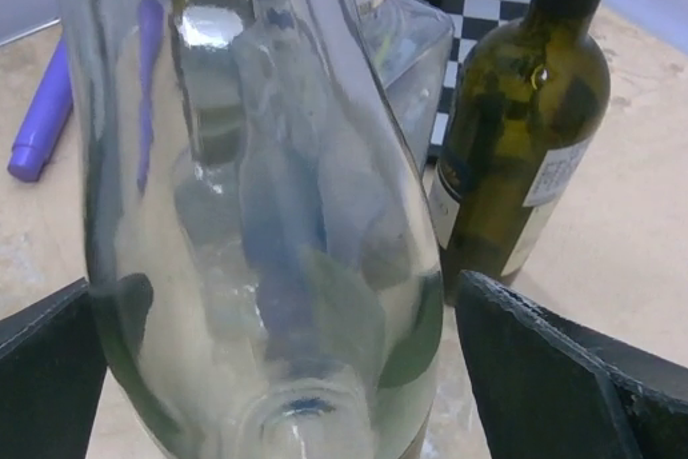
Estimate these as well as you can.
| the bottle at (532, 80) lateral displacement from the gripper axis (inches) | right 4.5 |
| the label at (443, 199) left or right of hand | right |
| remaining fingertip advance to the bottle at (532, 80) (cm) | 14.8 |
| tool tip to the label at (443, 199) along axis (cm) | 16.4 |
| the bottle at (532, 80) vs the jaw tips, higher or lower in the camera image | higher |
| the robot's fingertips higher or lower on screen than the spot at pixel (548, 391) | higher |
